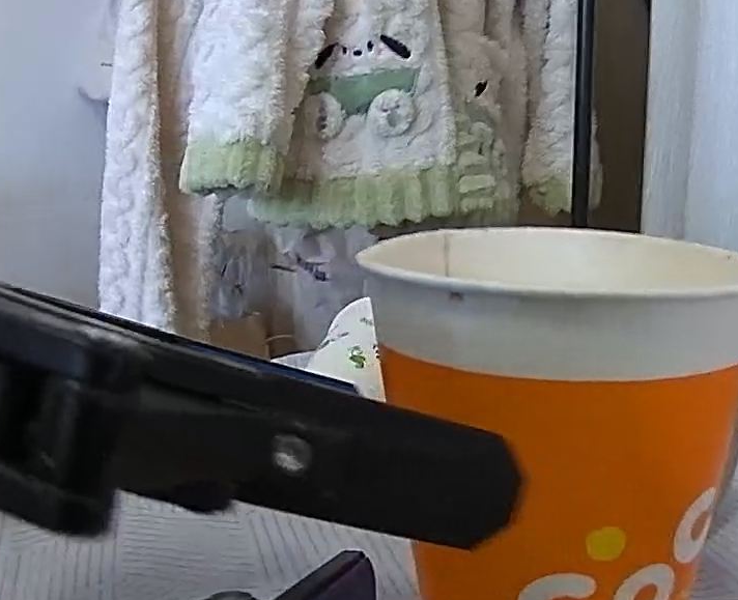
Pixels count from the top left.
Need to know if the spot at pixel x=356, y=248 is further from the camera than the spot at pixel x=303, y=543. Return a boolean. true
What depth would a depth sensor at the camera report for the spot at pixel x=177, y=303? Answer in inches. 39
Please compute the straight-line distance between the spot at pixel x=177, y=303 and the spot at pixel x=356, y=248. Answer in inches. 16
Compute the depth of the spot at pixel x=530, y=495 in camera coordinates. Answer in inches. 5
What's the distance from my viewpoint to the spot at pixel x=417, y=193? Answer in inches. 30
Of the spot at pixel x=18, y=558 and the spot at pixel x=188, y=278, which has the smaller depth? spot at pixel x=18, y=558
